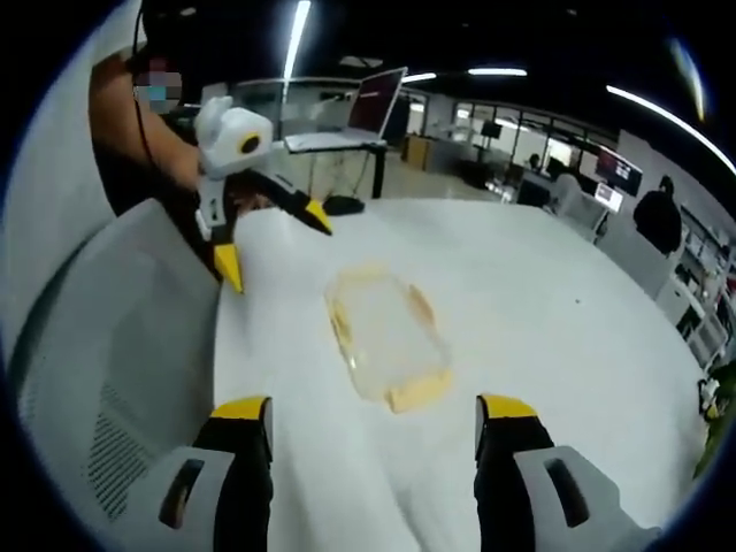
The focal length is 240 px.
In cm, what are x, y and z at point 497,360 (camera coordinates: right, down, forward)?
(14.7, 9.0, 24.8)

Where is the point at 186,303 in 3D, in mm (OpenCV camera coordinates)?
(-224, 24, 233)

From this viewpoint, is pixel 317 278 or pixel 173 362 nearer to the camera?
pixel 173 362

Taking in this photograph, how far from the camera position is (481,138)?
13.101 ft

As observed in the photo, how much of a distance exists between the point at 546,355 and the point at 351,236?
384 mm

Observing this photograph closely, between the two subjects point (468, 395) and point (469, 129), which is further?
point (469, 129)

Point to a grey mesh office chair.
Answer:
[104, 346]

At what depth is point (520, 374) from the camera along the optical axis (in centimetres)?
23.2

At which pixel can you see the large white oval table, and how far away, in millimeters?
[553,299], 353 millimeters

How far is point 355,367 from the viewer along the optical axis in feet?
0.763

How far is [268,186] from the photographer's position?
0.253m

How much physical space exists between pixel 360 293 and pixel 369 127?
565 millimetres

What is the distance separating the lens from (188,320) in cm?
22.5

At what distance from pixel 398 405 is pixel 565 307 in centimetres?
36.0

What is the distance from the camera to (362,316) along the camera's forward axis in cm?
29.0

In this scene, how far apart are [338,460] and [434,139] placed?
4959 mm

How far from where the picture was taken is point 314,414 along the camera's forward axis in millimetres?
189

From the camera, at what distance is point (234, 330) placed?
25.0cm

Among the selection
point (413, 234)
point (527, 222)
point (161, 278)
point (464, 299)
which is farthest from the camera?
point (527, 222)
